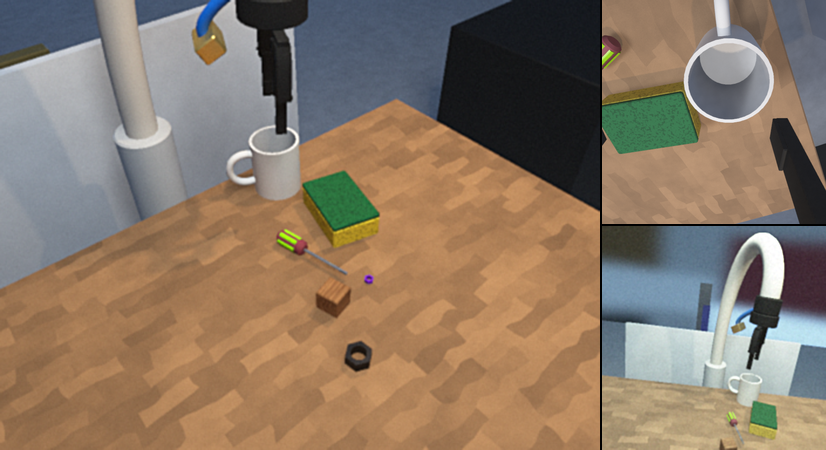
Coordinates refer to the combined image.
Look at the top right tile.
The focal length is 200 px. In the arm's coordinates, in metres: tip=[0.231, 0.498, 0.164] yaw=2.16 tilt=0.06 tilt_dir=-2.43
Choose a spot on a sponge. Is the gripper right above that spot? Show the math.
Sponge: pixel (649, 118)
Spot straight below the gripper: (707, 58)
Gap right in the image: about -0.062 m
Gap up in the image: about -0.055 m
Image right, in the arm's axes = (cos(yaw), sin(yaw)) = (cos(2.16), sin(2.16)) = (-0.556, 0.831)
Image up, in the arm's axes = (-sin(yaw), cos(yaw)) = (-0.831, -0.556)
Move = gap right * image right + gap up * image up = -0.062 * (-0.556, 0.831) + (-0.055) * (-0.831, -0.556) = (0.080, -0.021) m
Target = tip + move = (0.231, 0.498) + (0.080, -0.021) = (0.311, 0.477) m
Distance to move = sqrt(0.080^2 + (-0.021)^2) = 0.083 m
Lined up (within 0.02 m)? 0.083 >= 0.02, so no
